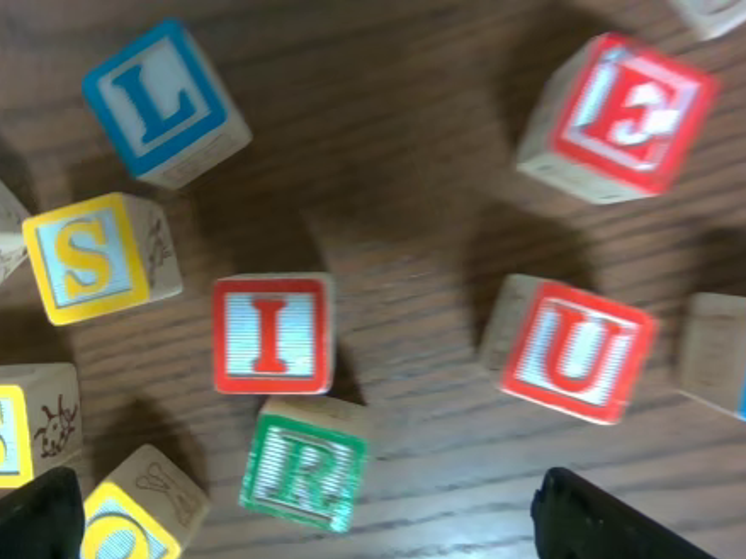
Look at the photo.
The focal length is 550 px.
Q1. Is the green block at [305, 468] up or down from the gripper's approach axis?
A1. Down.

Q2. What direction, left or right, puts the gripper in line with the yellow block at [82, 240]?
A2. Left.

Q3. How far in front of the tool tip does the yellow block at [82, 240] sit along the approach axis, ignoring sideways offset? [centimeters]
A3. About 6.8 cm.

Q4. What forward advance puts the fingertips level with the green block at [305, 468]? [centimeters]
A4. About 4.2 cm.

